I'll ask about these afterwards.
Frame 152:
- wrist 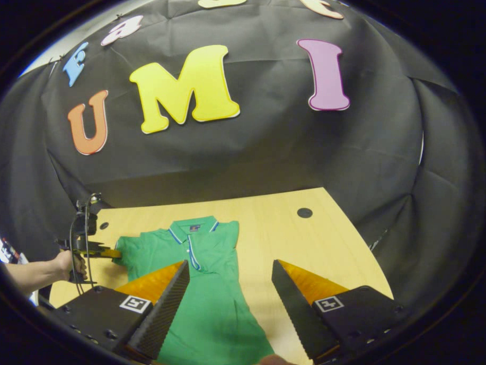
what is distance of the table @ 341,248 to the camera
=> 39.4cm
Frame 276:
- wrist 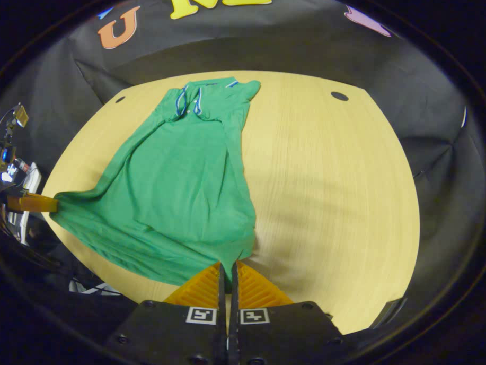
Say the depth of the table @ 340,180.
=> 24.4cm
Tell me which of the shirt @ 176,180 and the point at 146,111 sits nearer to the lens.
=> The shirt @ 176,180
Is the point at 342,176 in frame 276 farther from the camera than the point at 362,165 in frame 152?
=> No
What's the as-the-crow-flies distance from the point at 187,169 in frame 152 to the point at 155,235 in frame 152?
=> 29.3cm
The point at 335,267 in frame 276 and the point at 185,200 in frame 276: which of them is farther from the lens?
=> The point at 185,200 in frame 276
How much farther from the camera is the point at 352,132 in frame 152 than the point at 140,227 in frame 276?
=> 26.9cm
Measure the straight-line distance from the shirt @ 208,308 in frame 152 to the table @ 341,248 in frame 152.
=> 39.4cm
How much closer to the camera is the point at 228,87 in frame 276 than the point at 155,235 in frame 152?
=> 10.0cm
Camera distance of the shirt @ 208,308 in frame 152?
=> 28.0cm
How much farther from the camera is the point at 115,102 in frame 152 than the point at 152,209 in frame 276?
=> 18.6cm
